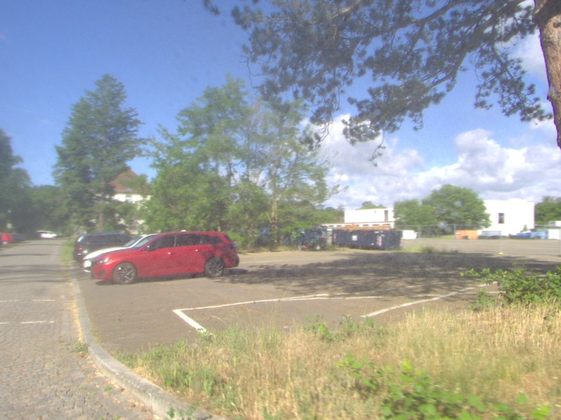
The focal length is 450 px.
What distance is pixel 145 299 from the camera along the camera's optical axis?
32.3 feet

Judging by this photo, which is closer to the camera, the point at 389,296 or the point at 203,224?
the point at 389,296

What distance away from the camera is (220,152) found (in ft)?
78.8

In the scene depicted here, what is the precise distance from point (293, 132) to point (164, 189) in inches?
363

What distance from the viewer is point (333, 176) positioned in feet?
101

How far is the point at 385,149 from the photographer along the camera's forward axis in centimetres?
1262

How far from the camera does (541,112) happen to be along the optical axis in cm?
1310

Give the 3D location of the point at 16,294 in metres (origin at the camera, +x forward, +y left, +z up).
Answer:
(10.81, 6.57, -2.02)

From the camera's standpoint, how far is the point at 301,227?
2819 cm

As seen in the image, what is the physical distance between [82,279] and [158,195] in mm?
12585

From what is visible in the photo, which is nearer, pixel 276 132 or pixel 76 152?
pixel 276 132

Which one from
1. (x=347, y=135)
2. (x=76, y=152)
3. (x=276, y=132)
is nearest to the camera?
(x=347, y=135)

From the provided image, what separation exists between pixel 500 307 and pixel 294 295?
4.24 m

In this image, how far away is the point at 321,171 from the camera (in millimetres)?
27504

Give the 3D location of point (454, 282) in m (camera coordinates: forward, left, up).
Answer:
(11.43, -4.38, -1.78)

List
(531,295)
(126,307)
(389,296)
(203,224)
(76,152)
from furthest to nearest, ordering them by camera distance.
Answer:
(76,152) → (203,224) → (389,296) → (126,307) → (531,295)

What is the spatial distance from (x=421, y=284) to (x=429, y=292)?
132cm

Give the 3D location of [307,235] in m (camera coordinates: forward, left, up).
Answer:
(32.15, -1.94, -1.75)

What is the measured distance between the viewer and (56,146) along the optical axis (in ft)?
257

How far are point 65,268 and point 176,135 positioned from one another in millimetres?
11226

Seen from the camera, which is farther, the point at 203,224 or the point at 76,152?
the point at 76,152

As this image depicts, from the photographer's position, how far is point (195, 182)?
25894 millimetres

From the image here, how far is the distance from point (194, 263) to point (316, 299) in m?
5.66
